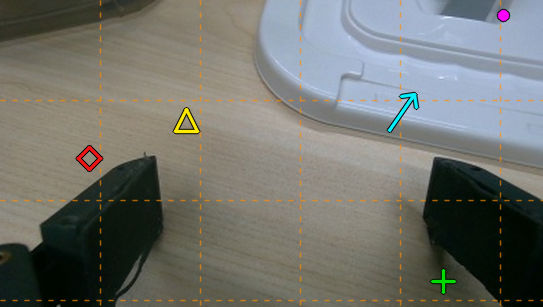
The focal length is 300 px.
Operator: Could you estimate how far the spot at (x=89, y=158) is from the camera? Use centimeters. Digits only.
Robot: 10.8
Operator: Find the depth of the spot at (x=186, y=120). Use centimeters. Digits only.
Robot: 11.6
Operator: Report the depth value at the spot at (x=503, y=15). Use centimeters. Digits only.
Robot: 12.8
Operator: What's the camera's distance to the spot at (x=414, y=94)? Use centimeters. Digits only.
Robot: 11.1
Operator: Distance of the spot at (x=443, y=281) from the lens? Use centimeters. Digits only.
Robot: 9.1
